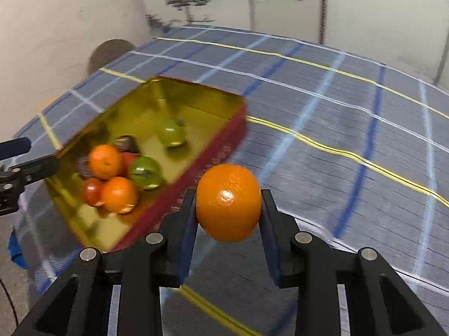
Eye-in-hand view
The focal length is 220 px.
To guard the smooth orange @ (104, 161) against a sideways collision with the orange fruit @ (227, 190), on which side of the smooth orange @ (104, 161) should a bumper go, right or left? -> right
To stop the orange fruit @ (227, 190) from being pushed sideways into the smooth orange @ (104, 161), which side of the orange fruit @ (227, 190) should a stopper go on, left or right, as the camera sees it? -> left
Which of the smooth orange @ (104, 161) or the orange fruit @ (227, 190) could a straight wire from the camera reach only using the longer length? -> the smooth orange
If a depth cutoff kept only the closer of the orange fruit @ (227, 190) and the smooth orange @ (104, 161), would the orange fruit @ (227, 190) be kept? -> yes
